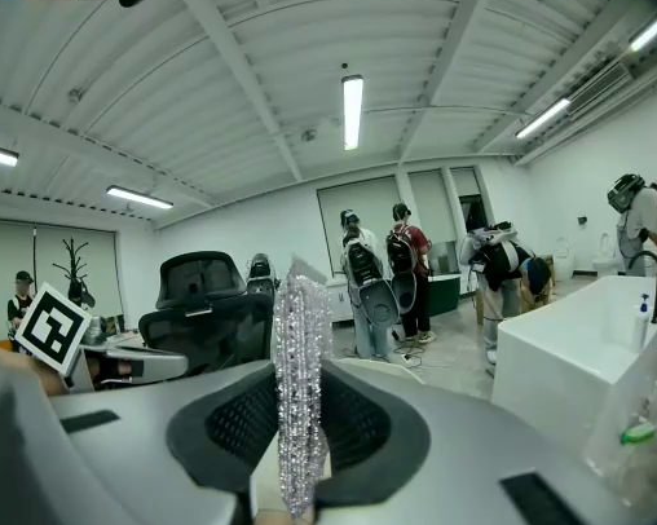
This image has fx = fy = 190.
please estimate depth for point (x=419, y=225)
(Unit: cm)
343.9 centimeters, roughly.

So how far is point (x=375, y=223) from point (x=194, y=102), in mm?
Roughly 3247 millimeters in a straight line.

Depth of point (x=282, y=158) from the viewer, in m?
Point (x=282, y=158) sits about 2.859 meters away.

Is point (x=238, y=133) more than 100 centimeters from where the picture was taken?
yes

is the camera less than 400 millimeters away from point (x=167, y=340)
no

